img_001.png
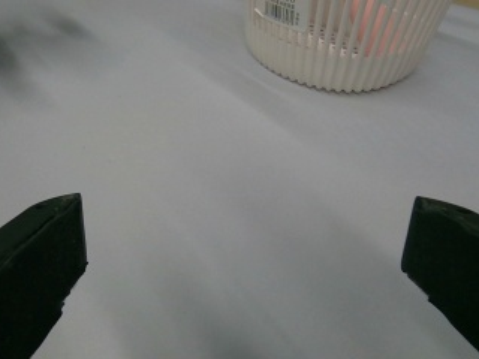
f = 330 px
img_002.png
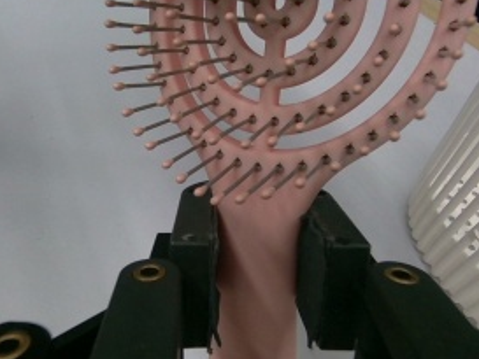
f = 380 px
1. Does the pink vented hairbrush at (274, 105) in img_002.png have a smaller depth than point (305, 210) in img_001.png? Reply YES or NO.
YES
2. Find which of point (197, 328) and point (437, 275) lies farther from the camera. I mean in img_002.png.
point (437, 275)
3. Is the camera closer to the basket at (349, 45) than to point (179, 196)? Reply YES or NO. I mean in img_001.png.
NO
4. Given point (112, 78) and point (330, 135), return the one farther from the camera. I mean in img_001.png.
point (112, 78)
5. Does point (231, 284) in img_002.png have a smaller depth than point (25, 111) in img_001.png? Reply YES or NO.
YES
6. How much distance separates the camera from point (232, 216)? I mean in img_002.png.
8.6 centimeters
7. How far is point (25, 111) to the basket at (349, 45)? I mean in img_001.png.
24.8 centimeters
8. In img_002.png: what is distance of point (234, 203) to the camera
8.5 centimeters
